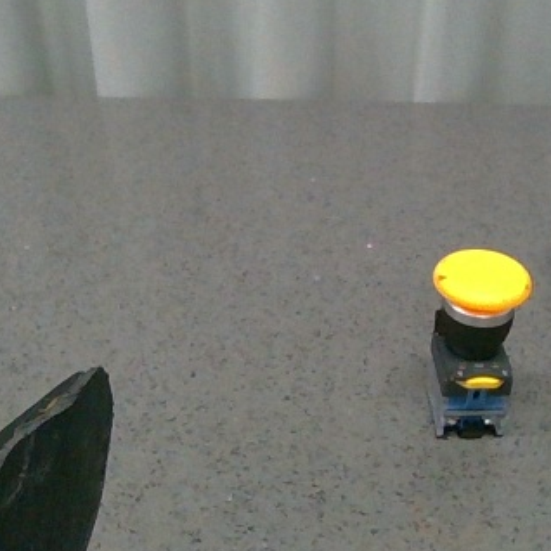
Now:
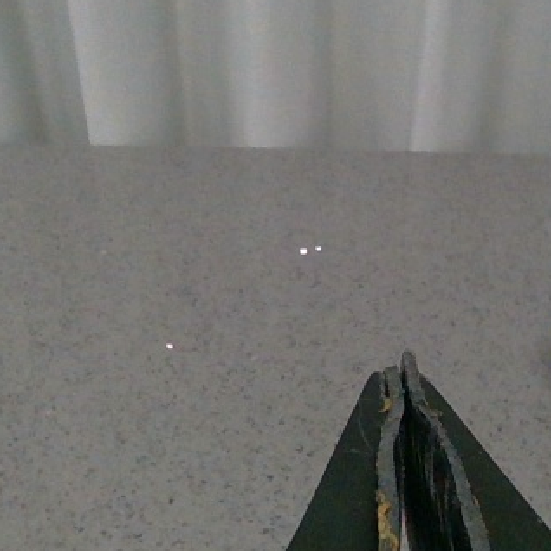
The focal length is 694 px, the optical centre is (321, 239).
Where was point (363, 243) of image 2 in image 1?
[370, 173]
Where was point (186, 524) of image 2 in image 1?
[209, 392]
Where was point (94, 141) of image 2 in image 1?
[102, 93]
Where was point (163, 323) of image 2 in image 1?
[178, 236]
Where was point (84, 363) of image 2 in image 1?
[101, 267]
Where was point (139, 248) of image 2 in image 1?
[151, 178]
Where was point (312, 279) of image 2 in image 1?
[323, 201]
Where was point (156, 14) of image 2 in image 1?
out of view
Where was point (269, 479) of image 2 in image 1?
[288, 356]
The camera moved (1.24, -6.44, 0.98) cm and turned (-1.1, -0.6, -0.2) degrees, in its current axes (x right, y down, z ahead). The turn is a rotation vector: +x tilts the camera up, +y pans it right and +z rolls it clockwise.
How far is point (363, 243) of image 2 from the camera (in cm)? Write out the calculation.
Match in image 1: (370, 173)
Lens distortion: small
Without the rotation = (370, 173) rotated by (1.1, 0.6, 0.2) degrees = (378, 160)
Parallax in y = 160 - 243 = -83 px
Pixels from centre = 160 - 239 = -79 px
Depth = (focal length · move down - pixels from centre · move ahead) / parallax = (694 · (-6.44) - (-79) · 0.98) / (-83) = (-4469.36 - (-77.42)) / (-83) = -4391.94 / (-83) = 52.9 cm
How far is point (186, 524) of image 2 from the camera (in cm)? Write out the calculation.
Match in image 1: (209, 392)
Lens distortion: small
Without the rotation = (209, 392) rotated by (1.1, 0.6, 0.2) degrees = (216, 377)
Parallax in y = 377 - 524 = -147 px
Pixels from centre = 377 - 239 = 138 px
Depth = (focal length · move down - pixels from centre · move ahead) / parallax = (694 · (-6.44) - 138 · 0.98) / (-147) = (-4469.36 - 135.24) / (-147) = -4604.6 / (-147) = 31.3 cm
